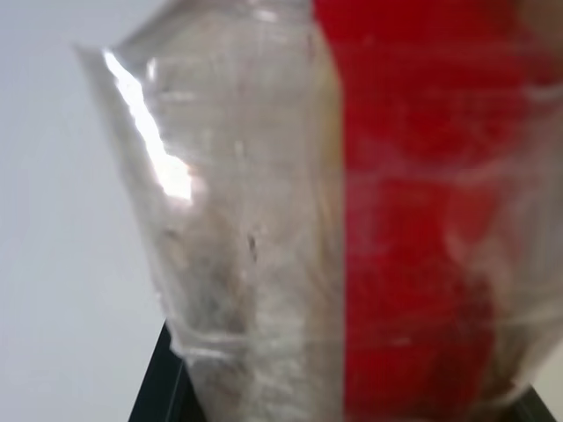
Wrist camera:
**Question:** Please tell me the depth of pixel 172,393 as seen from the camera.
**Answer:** 6.1 cm.

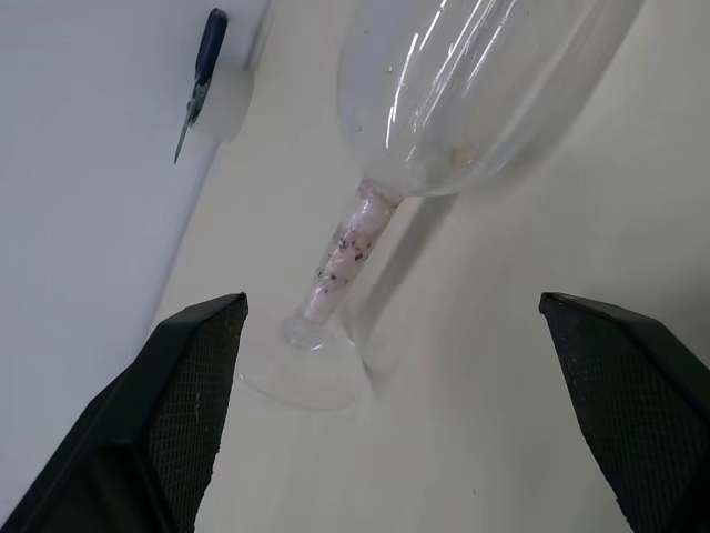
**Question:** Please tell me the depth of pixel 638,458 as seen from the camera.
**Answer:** 7.0 cm.

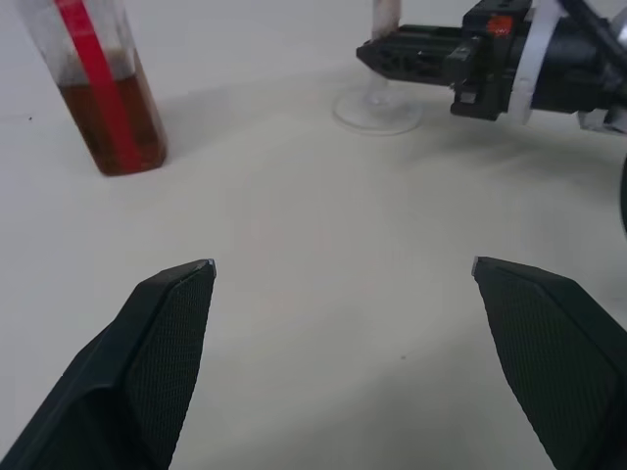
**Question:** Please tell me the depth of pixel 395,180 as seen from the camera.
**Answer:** 24.2 cm.

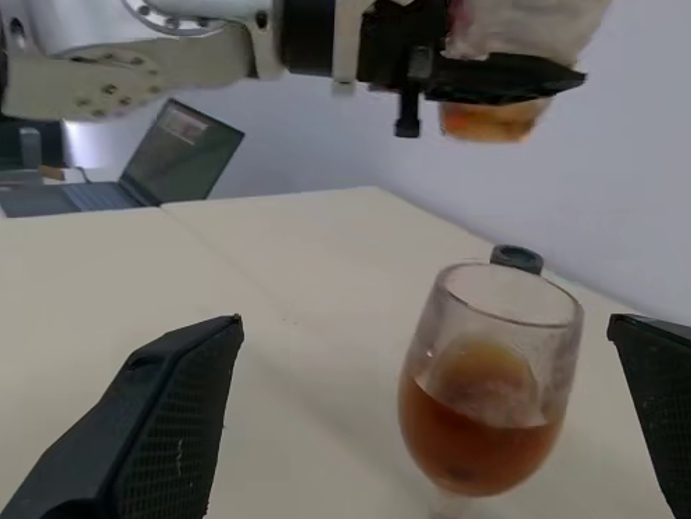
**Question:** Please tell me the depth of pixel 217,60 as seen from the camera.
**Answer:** 22.9 cm.

